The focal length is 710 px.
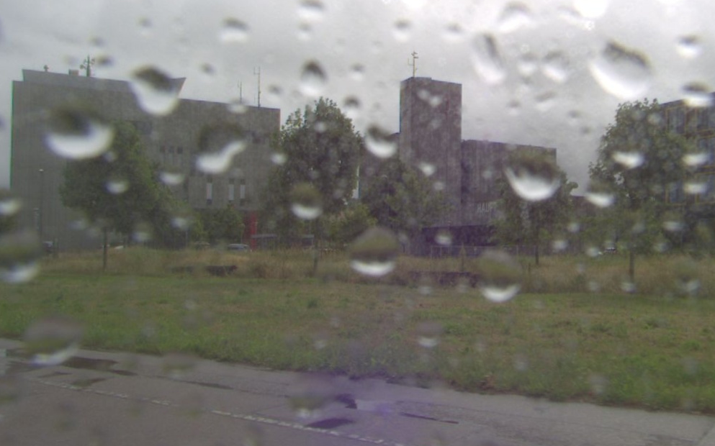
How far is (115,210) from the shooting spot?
3356cm

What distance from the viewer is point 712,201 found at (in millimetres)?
64795

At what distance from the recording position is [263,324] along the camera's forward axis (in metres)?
11.8

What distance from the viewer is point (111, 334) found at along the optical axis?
10268 mm

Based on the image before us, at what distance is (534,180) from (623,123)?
16499 millimetres

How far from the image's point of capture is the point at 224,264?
1253 inches

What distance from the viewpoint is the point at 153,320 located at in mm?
12354

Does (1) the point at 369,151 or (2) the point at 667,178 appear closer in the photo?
(2) the point at 667,178

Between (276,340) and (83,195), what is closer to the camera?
(276,340)

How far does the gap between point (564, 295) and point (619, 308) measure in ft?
13.9

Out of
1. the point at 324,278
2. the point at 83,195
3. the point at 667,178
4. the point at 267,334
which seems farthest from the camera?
the point at 83,195

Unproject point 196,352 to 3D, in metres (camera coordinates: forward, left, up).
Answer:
(9.06, 1.98, -1.56)

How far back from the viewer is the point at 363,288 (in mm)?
22387

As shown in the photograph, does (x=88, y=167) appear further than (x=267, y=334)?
Yes

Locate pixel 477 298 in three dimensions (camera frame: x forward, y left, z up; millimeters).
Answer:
(19065, -3276, -1974)

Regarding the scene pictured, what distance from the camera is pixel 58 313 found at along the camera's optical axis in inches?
504

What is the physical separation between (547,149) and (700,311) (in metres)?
23.2

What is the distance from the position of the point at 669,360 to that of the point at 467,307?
25.3ft

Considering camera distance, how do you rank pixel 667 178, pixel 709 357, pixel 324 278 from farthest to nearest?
1. pixel 324 278
2. pixel 667 178
3. pixel 709 357

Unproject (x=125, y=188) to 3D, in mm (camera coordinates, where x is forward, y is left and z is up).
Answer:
(33007, 10291, 1496)

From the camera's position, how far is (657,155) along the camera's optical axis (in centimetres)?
1933

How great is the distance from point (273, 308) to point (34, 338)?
5.27 metres

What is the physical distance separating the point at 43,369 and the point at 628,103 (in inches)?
660
